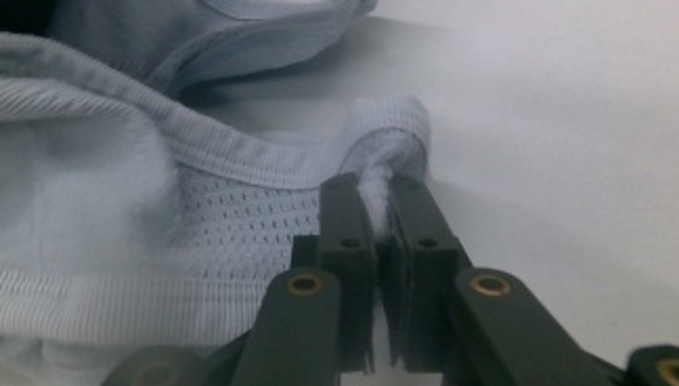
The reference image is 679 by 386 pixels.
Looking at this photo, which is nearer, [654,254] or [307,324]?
[307,324]

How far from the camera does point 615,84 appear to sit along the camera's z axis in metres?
0.137

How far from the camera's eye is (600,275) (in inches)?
4.26

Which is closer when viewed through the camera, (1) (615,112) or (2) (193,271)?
(2) (193,271)

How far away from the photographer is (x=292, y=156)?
0.420 ft

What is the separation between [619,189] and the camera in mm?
119

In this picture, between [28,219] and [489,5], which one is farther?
[489,5]

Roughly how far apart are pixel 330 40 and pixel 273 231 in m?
0.089

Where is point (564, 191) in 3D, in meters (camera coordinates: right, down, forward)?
(0.060, 0.000, 0.122)

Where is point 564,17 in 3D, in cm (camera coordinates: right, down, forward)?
(7.7, -6.0, 15.6)

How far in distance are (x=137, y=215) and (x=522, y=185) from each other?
0.098m

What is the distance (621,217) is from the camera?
4.53 inches

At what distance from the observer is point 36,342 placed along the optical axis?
0.296 ft

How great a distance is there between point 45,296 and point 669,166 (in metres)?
0.149

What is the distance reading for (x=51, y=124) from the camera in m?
0.100

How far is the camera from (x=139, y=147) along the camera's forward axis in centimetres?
10.5

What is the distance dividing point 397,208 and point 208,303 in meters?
0.044

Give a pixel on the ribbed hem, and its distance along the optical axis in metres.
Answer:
(390, 114), 0.114 metres
